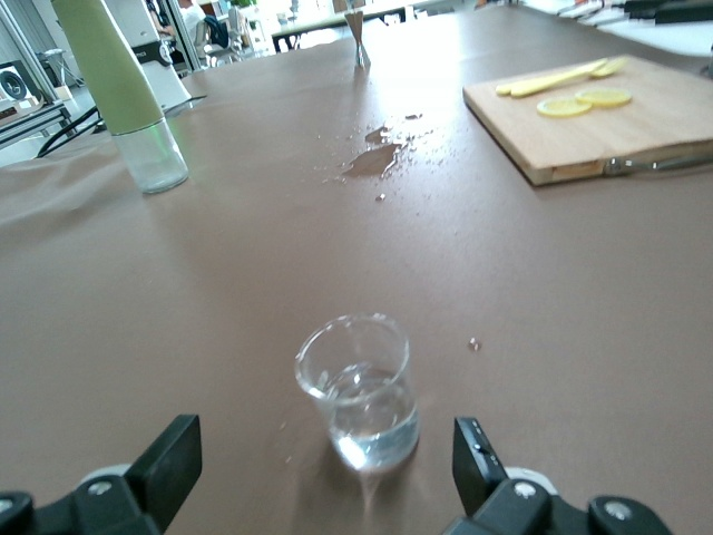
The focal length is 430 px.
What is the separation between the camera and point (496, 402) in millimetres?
218

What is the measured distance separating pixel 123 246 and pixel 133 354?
0.649 ft

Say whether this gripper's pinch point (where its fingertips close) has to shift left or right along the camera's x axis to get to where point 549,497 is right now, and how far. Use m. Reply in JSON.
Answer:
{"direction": "right", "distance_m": 0.057}

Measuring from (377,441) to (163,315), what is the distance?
222 millimetres

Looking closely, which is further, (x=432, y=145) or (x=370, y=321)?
(x=432, y=145)

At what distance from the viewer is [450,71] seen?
81.9 cm

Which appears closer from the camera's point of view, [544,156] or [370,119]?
[544,156]

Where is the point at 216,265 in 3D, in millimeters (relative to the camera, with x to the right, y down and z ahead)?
(-128, -3, 388)

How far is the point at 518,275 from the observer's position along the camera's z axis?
0.30m

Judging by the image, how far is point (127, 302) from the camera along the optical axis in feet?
1.20

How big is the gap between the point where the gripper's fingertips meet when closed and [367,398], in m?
0.03

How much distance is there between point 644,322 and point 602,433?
0.08m

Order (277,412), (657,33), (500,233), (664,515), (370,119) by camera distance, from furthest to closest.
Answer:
1. (657,33)
2. (370,119)
3. (500,233)
4. (277,412)
5. (664,515)

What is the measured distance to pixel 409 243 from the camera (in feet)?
1.17

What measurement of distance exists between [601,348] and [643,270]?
8.0 centimetres

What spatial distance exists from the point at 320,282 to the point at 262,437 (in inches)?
5.29

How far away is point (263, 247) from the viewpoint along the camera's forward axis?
1.306ft

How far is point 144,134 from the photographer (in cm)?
54.6

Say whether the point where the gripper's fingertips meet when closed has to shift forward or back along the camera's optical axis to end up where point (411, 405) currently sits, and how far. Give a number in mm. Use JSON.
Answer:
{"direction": "forward", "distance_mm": 51}

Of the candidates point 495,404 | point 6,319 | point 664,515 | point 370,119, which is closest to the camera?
point 664,515

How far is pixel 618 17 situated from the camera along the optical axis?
3.062 feet

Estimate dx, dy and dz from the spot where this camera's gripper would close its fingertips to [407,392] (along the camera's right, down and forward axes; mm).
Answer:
(35, 2, 52)

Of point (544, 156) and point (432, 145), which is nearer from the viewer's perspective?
point (544, 156)

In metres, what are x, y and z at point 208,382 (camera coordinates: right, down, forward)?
(-0.095, 0.071, 0.270)

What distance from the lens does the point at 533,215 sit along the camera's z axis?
13.91 inches

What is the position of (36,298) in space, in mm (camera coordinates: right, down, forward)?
(-306, 27, 404)

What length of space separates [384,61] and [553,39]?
1.221 ft
